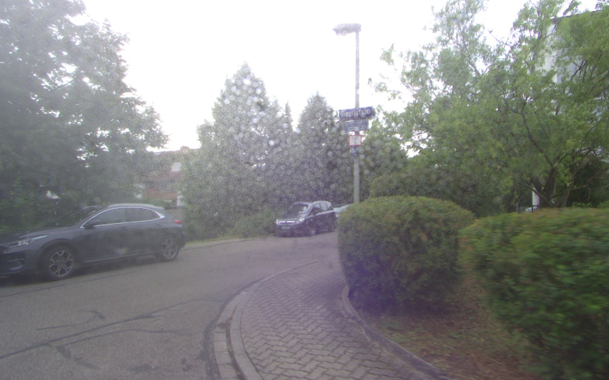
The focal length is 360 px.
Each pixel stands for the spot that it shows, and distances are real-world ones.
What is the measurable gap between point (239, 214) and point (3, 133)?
40.2ft

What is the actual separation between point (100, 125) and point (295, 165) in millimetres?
12022

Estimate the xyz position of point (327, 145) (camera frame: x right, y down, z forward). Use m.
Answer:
(1.86, -3.41, 28.76)

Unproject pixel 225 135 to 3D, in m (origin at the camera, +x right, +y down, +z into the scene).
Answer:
(-4.59, -3.05, 20.93)

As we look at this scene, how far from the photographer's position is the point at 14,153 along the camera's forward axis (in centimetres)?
942

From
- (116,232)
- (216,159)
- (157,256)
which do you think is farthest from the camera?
(216,159)

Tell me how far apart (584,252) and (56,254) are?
8.26 meters

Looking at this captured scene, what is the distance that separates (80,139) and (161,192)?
41.6 meters

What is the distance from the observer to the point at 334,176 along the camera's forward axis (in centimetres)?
2941

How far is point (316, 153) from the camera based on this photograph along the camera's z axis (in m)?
28.4

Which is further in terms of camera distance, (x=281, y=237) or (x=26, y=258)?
(x=281, y=237)

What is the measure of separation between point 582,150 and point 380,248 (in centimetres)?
469

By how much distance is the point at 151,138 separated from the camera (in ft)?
46.4

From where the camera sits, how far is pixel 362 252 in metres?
4.40

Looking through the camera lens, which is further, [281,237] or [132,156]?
[281,237]

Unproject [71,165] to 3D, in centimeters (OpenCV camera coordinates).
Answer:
(-746, -74, 1143)

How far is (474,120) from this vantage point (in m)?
7.02

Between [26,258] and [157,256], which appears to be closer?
[26,258]

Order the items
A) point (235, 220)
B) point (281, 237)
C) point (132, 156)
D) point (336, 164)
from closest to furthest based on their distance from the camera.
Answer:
point (132, 156)
point (281, 237)
point (235, 220)
point (336, 164)

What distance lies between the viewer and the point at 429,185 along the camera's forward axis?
6984 mm

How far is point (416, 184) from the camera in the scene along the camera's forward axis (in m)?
7.03

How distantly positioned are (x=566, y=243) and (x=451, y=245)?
1951 mm

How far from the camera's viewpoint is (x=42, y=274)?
7678 millimetres
